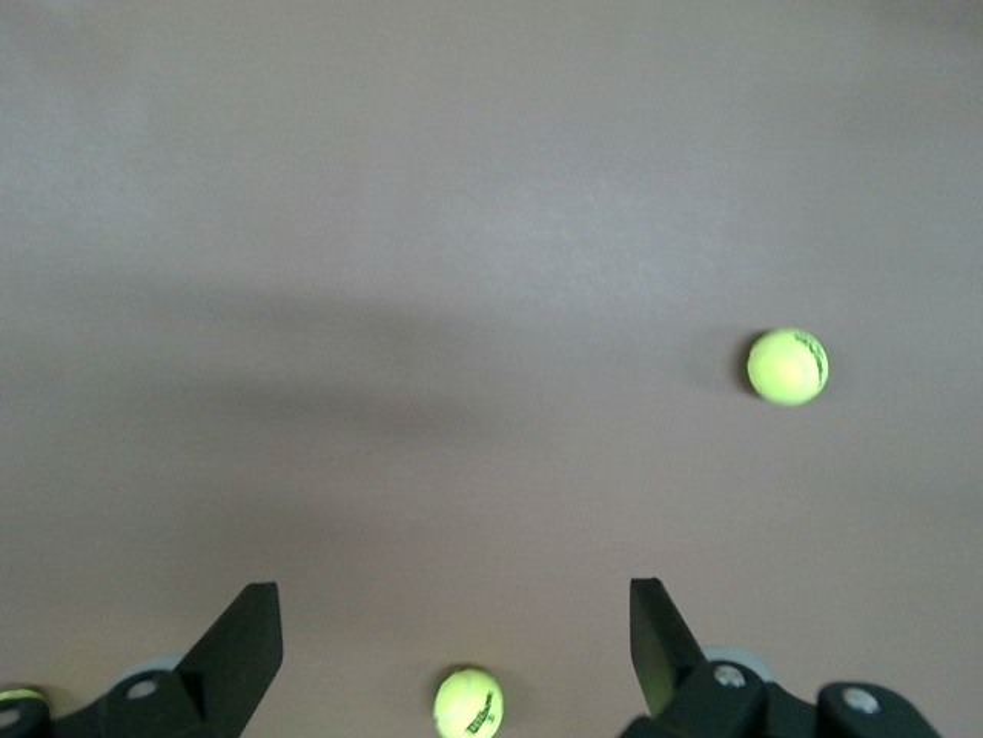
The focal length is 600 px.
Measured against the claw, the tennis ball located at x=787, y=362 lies right.
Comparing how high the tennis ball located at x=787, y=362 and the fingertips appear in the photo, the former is higher.
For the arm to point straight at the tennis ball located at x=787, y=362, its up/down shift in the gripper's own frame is 2.7 cm up.
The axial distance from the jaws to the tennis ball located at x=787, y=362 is 35.7 cm.
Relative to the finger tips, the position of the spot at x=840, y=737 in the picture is lower.
